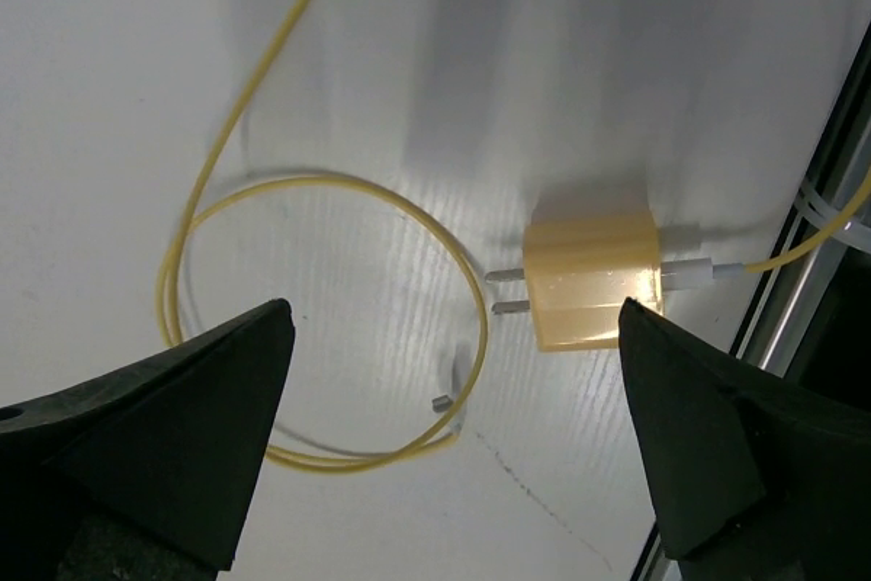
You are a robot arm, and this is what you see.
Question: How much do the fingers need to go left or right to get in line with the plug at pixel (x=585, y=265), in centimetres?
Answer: Measured left/right from the fingertips, the plug at pixel (x=585, y=265) sits 4.0 centimetres to the right.

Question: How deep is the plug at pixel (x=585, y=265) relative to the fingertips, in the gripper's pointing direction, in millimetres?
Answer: The plug at pixel (x=585, y=265) lies ahead of the gripper tips, along the gripper axis, by 29 millimetres.

